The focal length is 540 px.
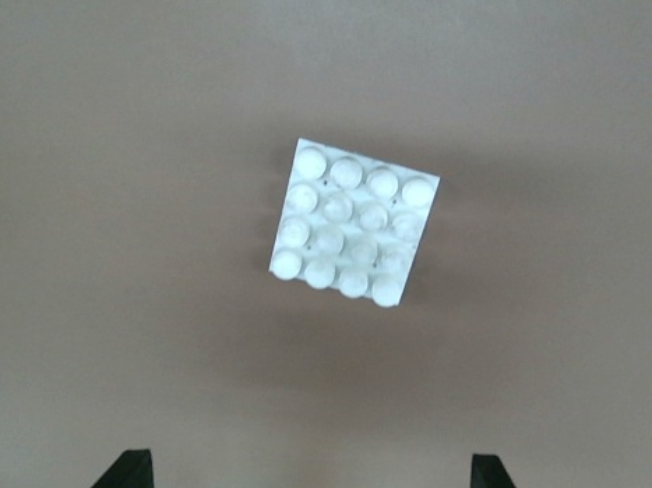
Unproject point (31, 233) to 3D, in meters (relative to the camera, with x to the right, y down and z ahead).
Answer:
(-0.286, -0.010, 0.537)

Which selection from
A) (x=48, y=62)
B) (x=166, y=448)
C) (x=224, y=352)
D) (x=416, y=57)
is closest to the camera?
(x=416, y=57)

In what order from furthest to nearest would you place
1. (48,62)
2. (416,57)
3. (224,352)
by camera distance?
(224,352) → (48,62) → (416,57)

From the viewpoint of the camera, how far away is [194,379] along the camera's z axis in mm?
573

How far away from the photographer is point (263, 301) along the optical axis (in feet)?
1.759

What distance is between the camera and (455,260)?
50.1cm

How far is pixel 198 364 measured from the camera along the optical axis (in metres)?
0.567

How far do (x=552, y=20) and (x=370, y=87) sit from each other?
15.3 centimetres

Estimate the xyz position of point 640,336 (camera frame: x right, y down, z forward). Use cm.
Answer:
(30.5, 9.0, 50.4)

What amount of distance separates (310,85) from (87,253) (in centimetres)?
27.3

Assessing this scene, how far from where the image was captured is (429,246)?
50.0 centimetres

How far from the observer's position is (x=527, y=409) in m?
0.543

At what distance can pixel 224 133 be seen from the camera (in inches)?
19.13

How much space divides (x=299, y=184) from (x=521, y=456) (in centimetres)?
37.6

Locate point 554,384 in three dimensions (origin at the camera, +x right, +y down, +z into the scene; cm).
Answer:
(23.2, 14.2, 53.0)

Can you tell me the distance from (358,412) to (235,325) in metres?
0.159

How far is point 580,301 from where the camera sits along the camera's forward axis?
49.9cm

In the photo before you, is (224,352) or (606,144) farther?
(224,352)

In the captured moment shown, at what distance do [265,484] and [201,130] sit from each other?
39.8 cm

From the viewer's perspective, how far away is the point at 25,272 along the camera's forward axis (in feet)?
1.811

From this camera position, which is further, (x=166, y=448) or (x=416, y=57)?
(x=166, y=448)

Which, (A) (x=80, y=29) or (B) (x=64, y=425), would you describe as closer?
(A) (x=80, y=29)

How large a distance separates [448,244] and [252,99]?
0.715 feet
